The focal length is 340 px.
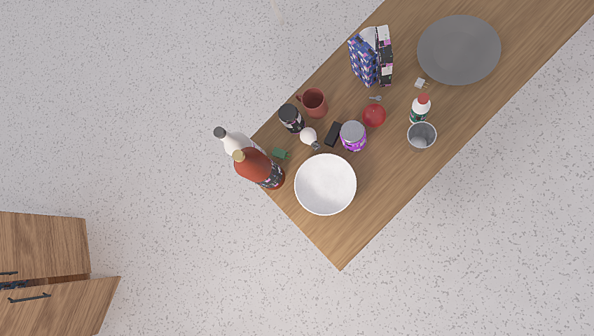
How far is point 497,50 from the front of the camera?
106.9 cm

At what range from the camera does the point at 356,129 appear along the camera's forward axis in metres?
1.026

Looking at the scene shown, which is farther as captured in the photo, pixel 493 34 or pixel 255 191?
pixel 255 191

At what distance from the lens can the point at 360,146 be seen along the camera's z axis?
3.526ft

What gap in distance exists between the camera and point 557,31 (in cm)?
105.6

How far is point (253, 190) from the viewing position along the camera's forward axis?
71.83 inches

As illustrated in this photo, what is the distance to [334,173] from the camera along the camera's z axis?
3.664 ft

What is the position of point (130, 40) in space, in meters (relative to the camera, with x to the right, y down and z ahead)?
(-1.089, -0.837, 2.239)

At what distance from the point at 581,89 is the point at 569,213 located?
57.6 centimetres

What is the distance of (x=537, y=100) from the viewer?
62.94 inches

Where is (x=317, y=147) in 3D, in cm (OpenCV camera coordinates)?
(6.7, -6.7, 111.1)

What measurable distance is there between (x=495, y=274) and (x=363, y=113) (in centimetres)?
99.7

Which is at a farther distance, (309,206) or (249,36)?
(249,36)

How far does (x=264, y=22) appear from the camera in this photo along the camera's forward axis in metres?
2.033

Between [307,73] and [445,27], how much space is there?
0.885m

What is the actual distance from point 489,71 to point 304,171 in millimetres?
657

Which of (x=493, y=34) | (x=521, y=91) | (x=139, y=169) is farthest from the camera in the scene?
(x=139, y=169)

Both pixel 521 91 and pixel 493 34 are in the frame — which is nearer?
pixel 493 34

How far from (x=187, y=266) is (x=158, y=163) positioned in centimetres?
61.9

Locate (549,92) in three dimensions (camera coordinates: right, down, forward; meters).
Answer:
(1.177, -0.354, 1.595)

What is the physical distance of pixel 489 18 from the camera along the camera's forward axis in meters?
1.113

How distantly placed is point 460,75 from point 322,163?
519 millimetres

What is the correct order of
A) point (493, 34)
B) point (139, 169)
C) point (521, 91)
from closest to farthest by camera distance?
point (493, 34), point (521, 91), point (139, 169)
